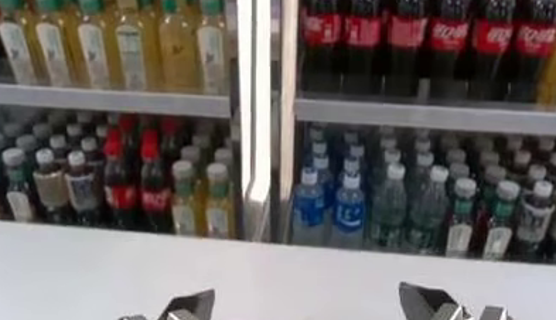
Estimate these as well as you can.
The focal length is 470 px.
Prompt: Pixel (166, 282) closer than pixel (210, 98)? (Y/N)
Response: Y

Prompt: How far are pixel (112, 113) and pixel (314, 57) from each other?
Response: 55.1 cm

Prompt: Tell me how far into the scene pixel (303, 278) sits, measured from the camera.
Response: 31.6 cm

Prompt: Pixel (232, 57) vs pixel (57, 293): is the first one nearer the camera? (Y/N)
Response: N

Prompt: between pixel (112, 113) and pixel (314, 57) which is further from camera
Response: pixel (112, 113)

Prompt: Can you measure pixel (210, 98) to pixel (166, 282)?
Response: 56.7 cm

